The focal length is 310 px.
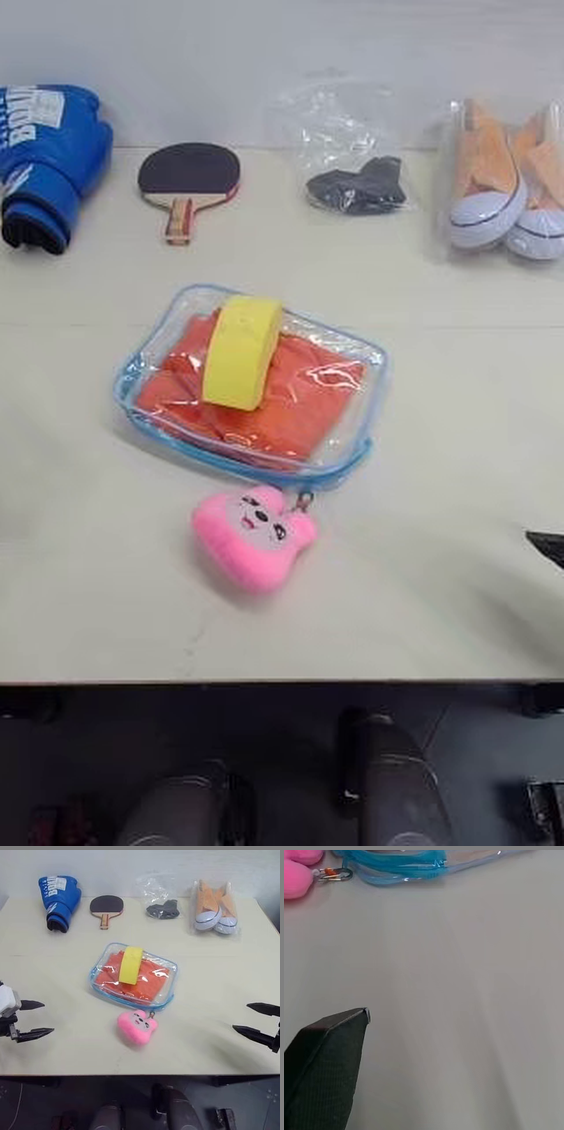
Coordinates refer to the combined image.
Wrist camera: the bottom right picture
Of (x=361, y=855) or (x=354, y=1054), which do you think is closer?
(x=354, y=1054)

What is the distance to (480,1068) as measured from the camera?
160 millimetres

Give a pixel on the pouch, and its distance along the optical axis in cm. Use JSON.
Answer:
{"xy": [446, 865], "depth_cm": 24.3}

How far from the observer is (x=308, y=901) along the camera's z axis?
0.251 meters

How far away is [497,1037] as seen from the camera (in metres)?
0.168

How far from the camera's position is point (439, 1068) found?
162 millimetres

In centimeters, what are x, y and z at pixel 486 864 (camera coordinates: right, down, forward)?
(5.2, -10.3, 25.6)

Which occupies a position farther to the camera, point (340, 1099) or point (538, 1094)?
point (538, 1094)

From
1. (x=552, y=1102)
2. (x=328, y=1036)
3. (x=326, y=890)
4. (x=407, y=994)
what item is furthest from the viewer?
(x=326, y=890)

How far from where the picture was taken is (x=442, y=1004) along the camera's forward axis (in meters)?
0.185

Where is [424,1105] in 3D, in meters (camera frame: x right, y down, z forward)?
(0.001, 0.056, 0.151)

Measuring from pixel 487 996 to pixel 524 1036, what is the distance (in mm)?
33

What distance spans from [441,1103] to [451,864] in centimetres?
18.8

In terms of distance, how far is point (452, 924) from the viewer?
8.79 inches

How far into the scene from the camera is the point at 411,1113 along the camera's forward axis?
0.488ft

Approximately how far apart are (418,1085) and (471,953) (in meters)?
0.094

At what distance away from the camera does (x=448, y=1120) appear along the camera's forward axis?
14.7 cm
